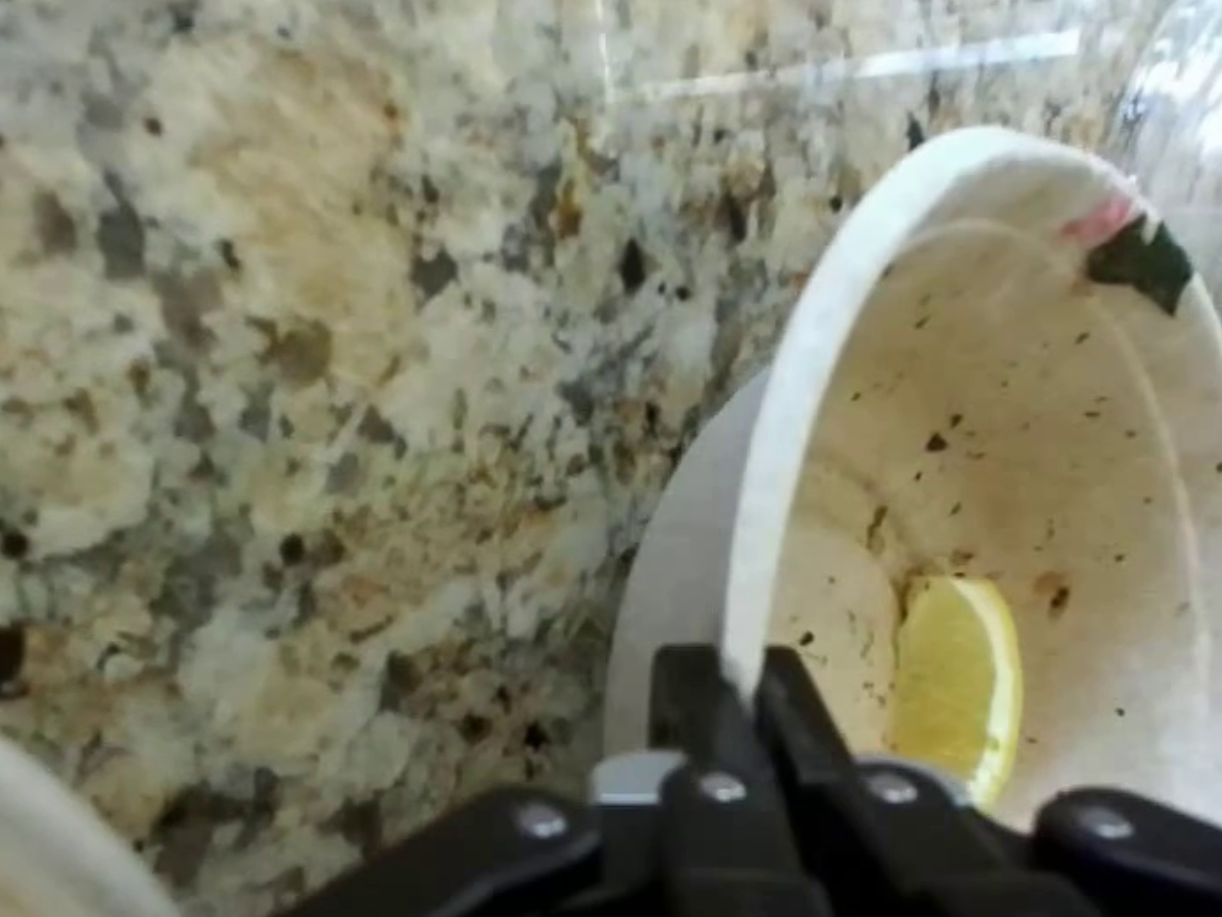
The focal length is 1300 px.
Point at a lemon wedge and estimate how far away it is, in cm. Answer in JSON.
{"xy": [959, 682], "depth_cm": 26.7}
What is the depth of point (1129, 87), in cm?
32.8
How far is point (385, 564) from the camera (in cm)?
20.8
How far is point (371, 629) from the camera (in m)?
0.209
